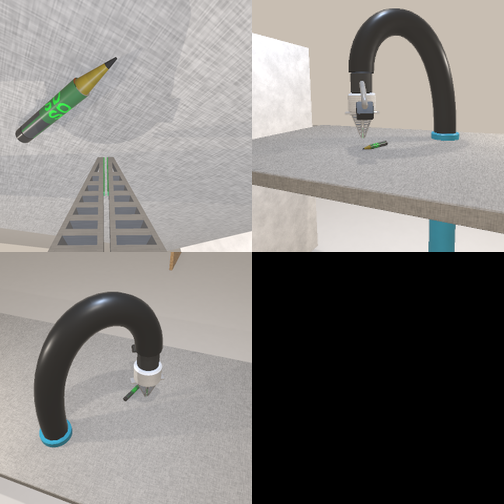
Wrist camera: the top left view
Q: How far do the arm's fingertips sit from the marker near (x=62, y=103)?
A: 0.055m away.
